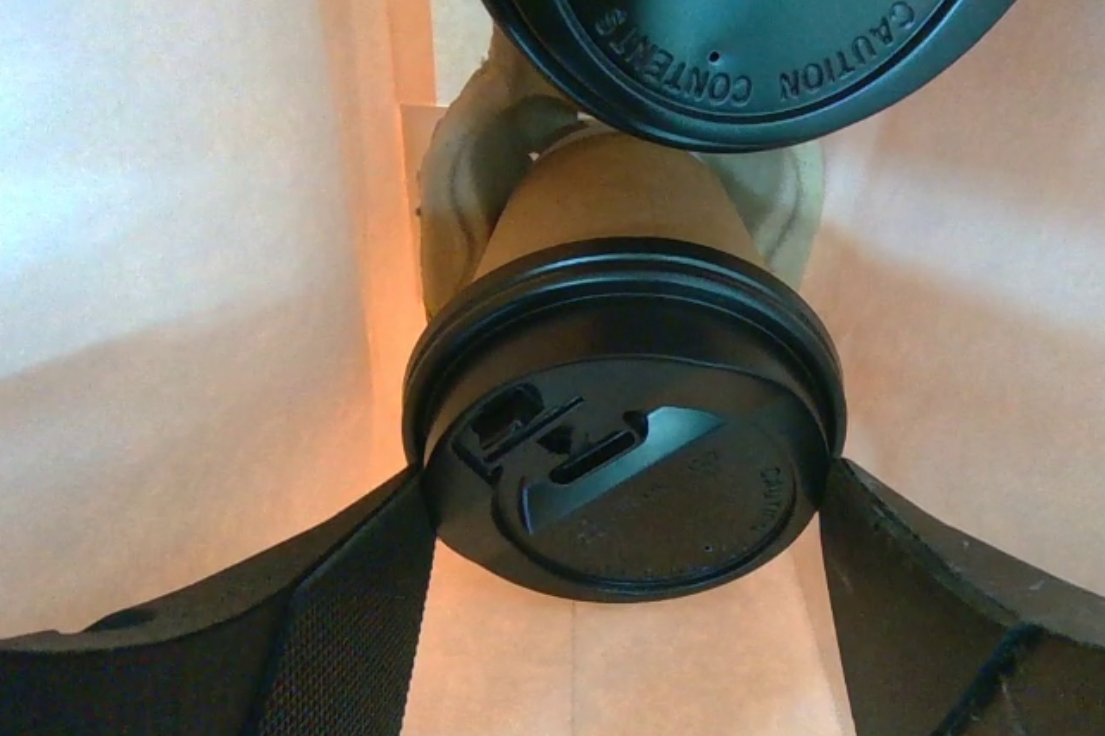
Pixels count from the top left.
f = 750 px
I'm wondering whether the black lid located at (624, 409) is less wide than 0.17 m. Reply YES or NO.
YES

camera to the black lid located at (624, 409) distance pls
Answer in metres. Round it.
0.12 m

